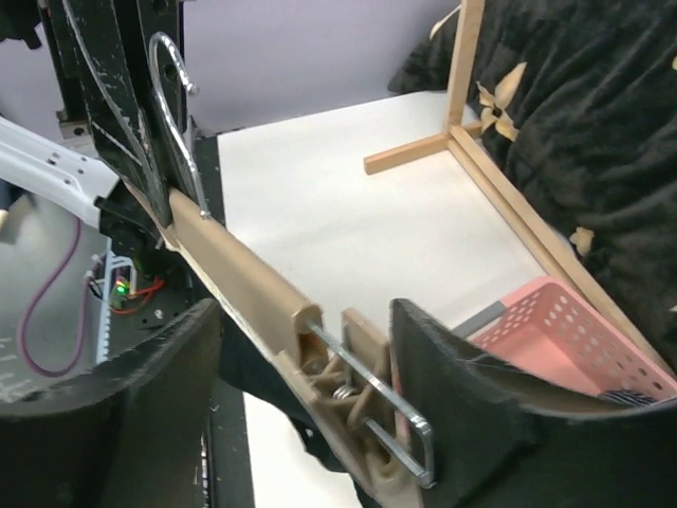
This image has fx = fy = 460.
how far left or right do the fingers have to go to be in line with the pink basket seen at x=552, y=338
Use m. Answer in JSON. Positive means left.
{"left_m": -0.267}
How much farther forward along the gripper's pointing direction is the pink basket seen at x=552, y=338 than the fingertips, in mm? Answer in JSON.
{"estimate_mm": 162}
